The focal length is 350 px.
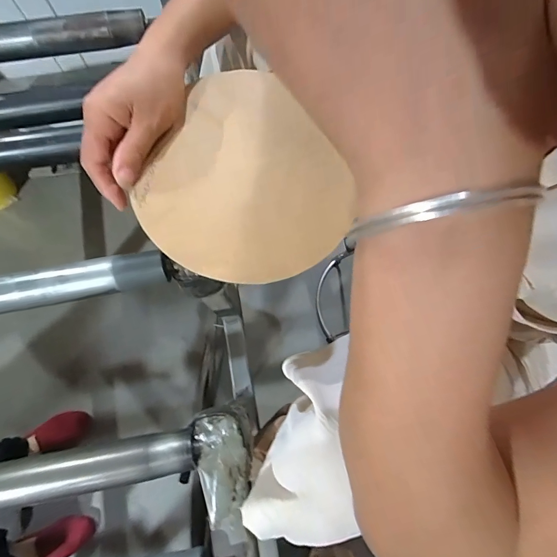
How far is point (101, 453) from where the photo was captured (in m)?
0.33

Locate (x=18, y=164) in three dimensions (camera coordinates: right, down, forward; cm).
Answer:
(-31.0, -13.6, 41.9)

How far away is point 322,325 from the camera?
1.05 metres

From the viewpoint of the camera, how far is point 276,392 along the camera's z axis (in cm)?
100.1

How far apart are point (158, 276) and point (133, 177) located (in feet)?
0.41

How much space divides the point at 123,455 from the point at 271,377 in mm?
705

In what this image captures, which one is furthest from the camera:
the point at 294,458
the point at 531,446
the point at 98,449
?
the point at 98,449

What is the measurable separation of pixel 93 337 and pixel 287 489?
36.15 inches

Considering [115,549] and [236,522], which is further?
[115,549]

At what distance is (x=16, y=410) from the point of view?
3.520 feet

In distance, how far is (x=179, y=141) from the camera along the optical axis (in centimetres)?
30.2

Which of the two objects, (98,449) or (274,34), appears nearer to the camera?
(274,34)

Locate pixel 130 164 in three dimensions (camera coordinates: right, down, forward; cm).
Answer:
(-11.9, -9.1, 28.1)

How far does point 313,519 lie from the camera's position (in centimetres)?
26.8

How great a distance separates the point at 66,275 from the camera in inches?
14.53

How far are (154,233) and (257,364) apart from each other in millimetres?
790

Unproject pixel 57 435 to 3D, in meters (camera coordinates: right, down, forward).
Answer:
(-0.576, 0.408, 0.915)

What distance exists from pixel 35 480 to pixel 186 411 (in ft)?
2.17

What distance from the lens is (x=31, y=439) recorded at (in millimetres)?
894

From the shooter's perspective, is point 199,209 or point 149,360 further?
point 149,360

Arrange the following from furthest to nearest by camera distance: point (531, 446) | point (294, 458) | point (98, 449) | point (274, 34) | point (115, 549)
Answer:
point (115, 549), point (98, 449), point (294, 458), point (531, 446), point (274, 34)

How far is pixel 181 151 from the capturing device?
300 millimetres

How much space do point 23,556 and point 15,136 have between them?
0.98 m
